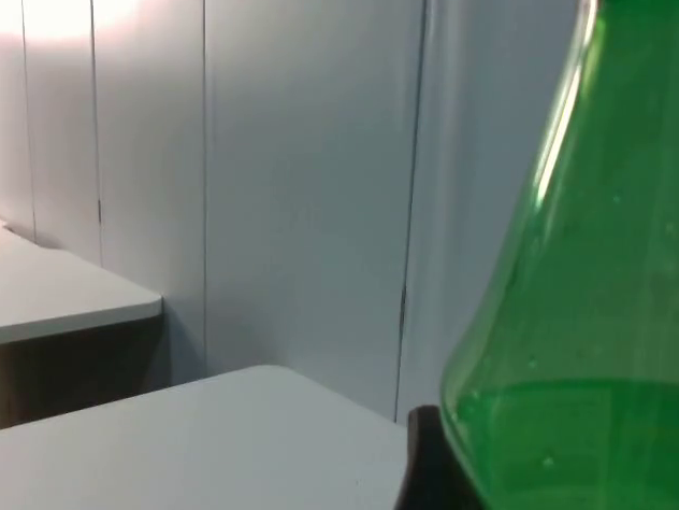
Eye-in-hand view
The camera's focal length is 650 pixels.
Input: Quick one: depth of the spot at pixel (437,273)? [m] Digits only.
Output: 0.605
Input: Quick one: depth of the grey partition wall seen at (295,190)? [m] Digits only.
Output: 0.752
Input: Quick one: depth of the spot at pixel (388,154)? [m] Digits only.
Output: 0.637
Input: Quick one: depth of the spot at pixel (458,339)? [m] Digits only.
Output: 0.596
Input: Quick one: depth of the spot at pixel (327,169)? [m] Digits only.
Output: 0.708
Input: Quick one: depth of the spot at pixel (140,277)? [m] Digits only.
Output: 1.100
